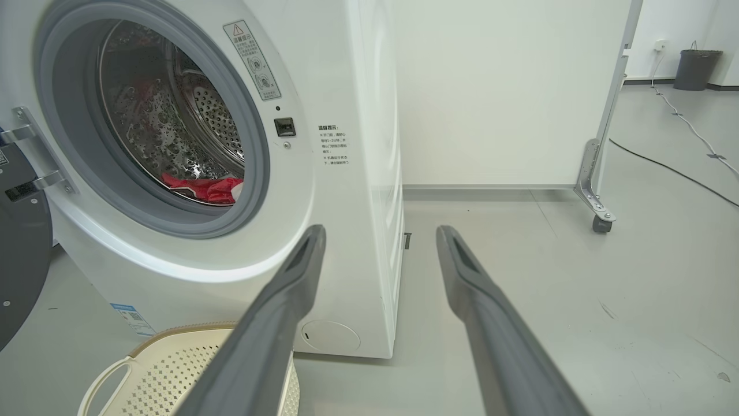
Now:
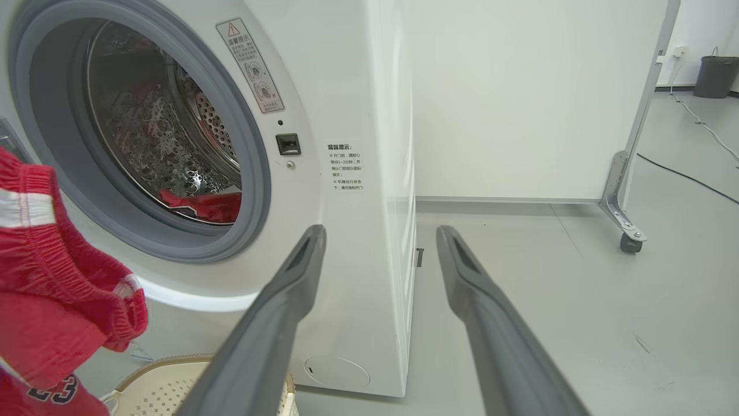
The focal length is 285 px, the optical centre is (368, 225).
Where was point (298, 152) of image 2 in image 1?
[293, 134]
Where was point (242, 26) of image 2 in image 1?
[245, 27]
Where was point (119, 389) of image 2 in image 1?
[131, 356]
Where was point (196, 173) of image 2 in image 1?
[195, 163]
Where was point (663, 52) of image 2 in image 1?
[628, 45]
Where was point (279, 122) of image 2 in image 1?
[277, 108]
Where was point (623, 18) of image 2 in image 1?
[590, 14]
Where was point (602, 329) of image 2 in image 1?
[572, 300]
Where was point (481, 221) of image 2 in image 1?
[465, 207]
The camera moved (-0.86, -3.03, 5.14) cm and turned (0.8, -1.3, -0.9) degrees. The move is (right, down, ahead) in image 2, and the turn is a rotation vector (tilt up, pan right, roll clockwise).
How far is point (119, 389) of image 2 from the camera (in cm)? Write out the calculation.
Same point in image 1: (131, 356)
Lens distortion: too large to triangulate
Estimated depth ≈ 39.8 cm
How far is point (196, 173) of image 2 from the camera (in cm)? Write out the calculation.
Same point in image 1: (195, 163)
Lens distortion: small
Without the rotation = (195, 163) rotated by (-0.8, 1.3, 0.9) degrees = (205, 165)
Parallax in x = 205 - 196 = 9 px, too small to triangulate
Estimated depth ≈ 65.5 cm
